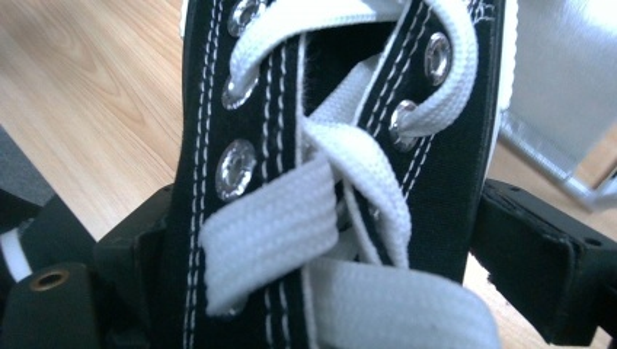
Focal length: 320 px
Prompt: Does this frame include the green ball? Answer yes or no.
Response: No

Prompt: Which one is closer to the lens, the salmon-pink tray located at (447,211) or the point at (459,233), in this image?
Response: I can't answer that: there isn't a salmon-pink tray in the photo.

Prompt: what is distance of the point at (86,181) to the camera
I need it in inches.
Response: Its depth is about 11.2 in.

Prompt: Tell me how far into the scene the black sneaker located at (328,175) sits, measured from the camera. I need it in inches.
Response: Roughly 1.9 in.

